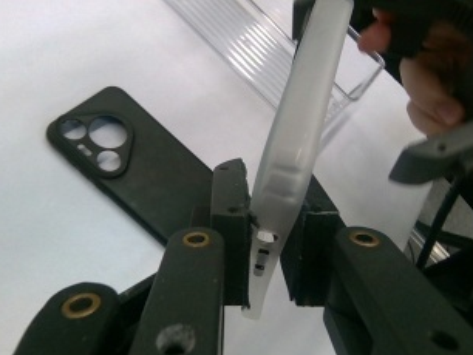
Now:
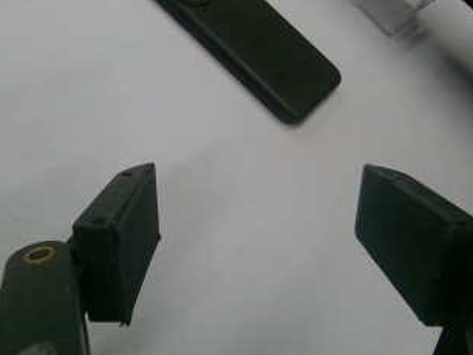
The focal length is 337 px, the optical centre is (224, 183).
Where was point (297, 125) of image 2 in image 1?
hidden
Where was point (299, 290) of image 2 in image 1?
out of view
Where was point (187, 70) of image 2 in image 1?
[109, 242]
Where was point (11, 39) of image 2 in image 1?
out of view
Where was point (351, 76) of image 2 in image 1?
hidden
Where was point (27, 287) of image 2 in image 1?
on the gripper
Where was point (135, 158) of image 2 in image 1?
hidden
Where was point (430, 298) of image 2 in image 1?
on the gripper
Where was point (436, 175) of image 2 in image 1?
hidden
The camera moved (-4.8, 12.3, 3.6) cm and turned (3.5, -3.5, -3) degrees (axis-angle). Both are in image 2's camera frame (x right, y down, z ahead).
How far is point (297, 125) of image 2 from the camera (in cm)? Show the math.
Match in image 1: hidden, so can't triangulate
Depth by eye ≈ 22.2 cm
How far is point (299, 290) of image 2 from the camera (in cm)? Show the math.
Match in image 1: out of view, so can't triangulate
Depth by eye ≈ 17.0 cm
